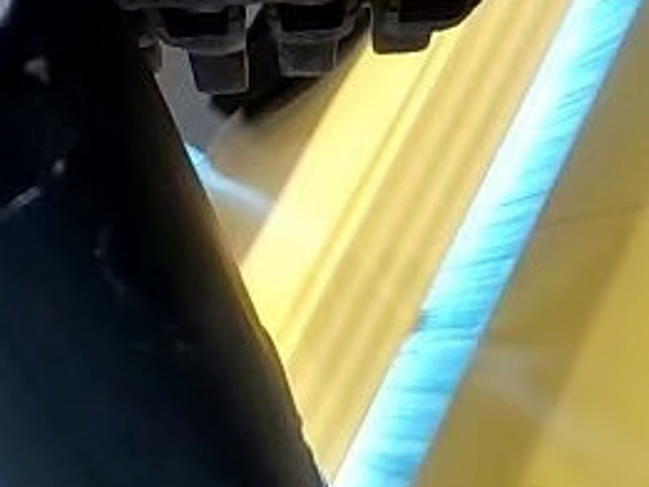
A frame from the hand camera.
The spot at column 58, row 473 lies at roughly 0.063 meters from the camera.
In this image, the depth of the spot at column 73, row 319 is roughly 0.058 meters.
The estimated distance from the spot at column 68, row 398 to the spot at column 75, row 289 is 0.010 meters.
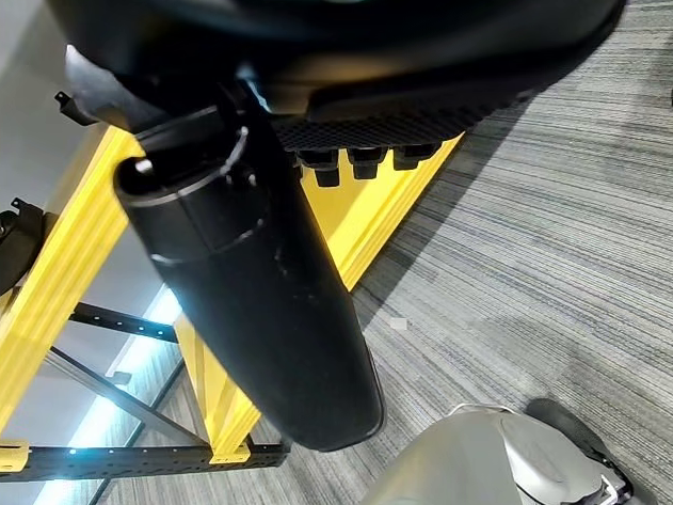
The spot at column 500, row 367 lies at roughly 0.566 meters from the camera.
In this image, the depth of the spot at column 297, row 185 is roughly 0.066 meters.
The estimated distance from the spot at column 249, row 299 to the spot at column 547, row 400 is 0.614 meters.
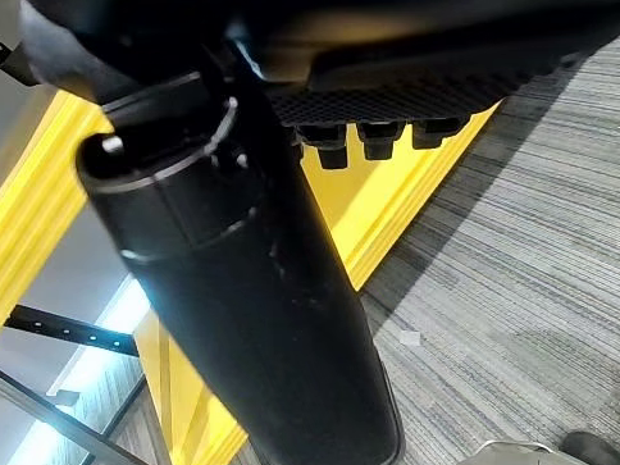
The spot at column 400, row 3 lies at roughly 0.049 meters from the camera.
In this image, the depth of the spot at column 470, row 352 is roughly 0.610 meters.
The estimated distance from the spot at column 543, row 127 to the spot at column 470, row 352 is 0.433 meters.
